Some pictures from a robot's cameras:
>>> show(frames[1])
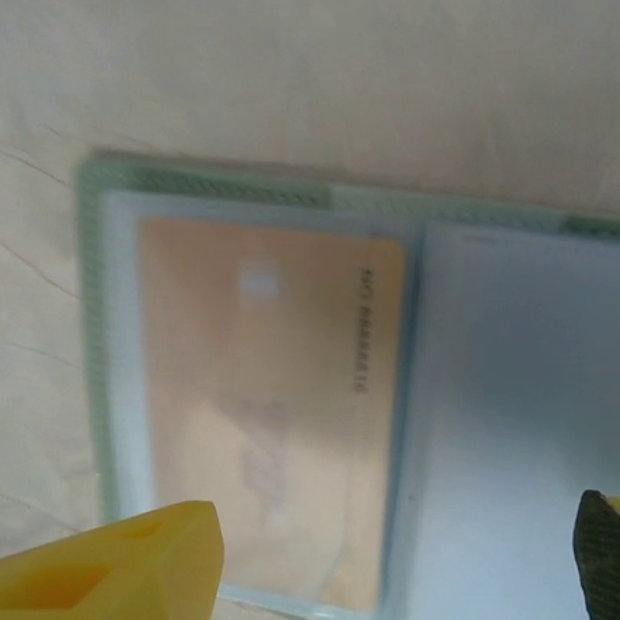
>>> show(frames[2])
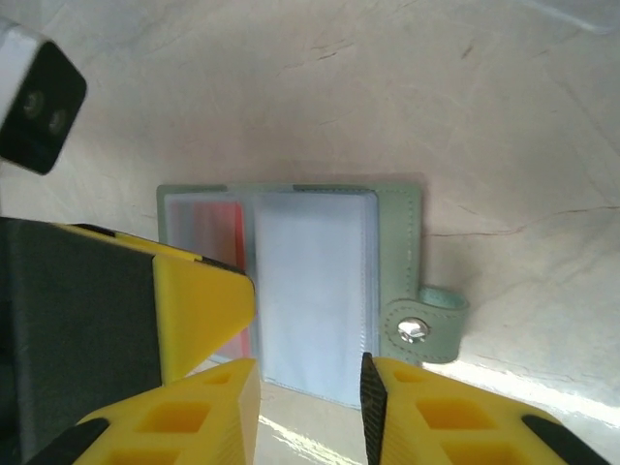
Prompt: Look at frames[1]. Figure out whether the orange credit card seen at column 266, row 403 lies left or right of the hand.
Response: left

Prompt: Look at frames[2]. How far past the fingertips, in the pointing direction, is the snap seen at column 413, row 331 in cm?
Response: 5 cm

